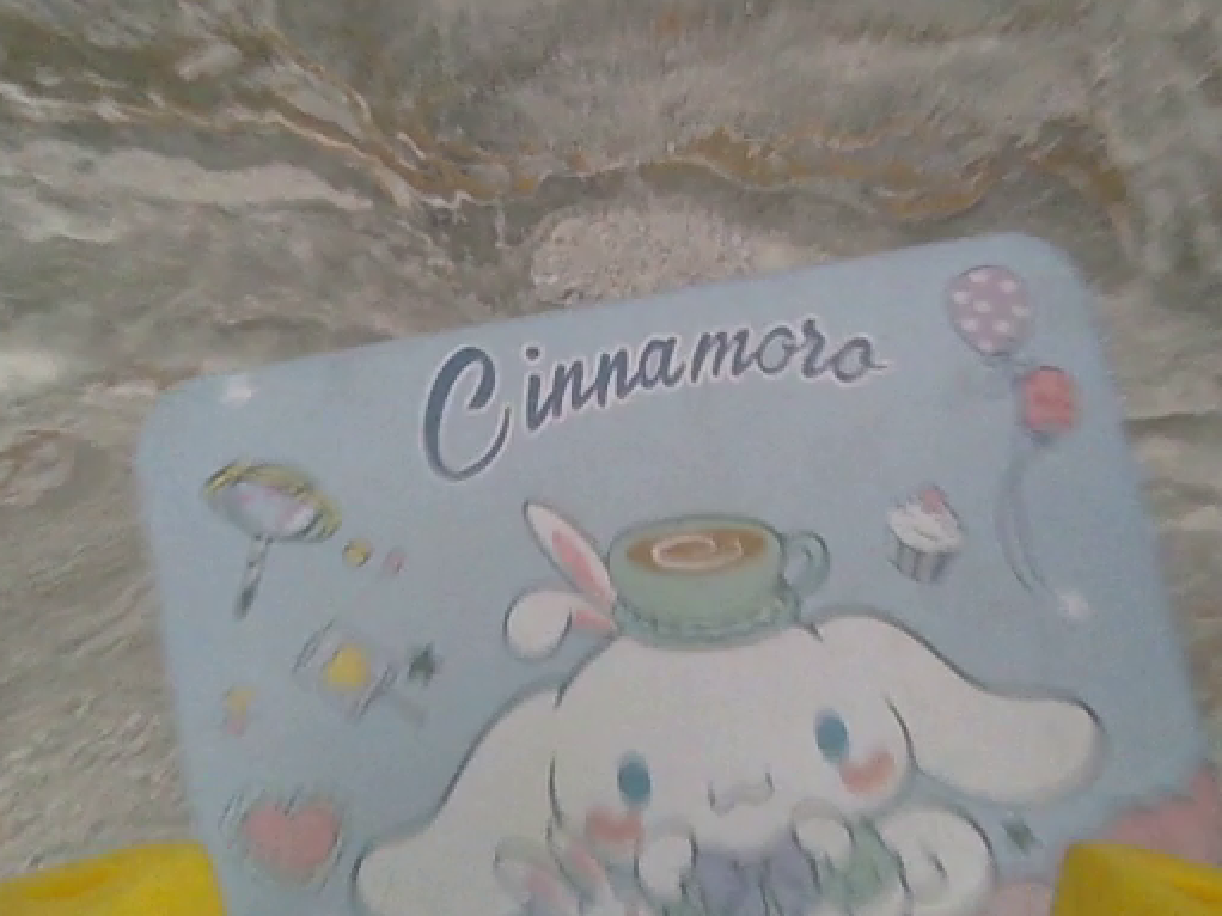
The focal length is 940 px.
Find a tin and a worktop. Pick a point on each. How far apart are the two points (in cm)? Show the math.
Tin: at (754, 424), depth ≈ 16.5 cm
Worktop: at (563, 113), depth ≈ 25.1 cm
Offset across the image ≈ 10.2 cm
Depth offset = 25.1 - 16.5 = 8.6 cm
Straight-line distance = √(offset across the image² + depth offset²) = √(10.2² + 8.6²) = 13.3 cm
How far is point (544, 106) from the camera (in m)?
0.250
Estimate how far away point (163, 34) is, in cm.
24.5
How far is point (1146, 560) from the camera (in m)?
0.169
